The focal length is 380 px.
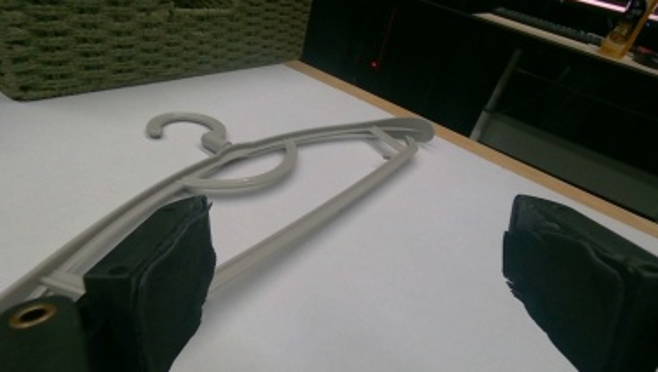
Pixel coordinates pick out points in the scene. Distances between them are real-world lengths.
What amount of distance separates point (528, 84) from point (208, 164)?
1.597m

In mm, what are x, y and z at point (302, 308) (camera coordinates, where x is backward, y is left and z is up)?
(-205, 15, -67)

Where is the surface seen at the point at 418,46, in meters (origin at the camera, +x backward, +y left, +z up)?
(-1.813, -0.427, 0.668)

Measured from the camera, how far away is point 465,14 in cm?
105.8

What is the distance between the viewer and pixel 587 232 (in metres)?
0.076

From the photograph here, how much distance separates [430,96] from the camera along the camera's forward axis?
180.4 centimetres

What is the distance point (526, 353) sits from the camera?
21.5 centimetres

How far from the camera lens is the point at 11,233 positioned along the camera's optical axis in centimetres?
19.9

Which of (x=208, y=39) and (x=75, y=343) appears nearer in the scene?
(x=75, y=343)

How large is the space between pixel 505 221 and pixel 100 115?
0.362 m

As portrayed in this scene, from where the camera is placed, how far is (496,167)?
1.408 ft

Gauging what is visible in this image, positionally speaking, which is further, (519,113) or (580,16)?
(519,113)

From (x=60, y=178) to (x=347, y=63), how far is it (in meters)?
1.994

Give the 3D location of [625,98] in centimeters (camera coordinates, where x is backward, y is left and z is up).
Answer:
(-142.8, -111.6, 33.0)

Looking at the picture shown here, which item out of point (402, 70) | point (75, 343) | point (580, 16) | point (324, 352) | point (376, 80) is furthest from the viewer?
point (376, 80)

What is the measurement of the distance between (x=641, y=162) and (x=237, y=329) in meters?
1.780

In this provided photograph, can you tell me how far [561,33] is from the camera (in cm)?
119.4

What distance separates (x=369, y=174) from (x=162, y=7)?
0.258 m

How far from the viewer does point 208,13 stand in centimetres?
41.0

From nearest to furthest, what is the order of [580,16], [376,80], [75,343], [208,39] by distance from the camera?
[75,343]
[208,39]
[580,16]
[376,80]

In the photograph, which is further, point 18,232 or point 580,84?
point 580,84

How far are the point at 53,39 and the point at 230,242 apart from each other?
23.8 centimetres

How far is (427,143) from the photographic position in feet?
1.434
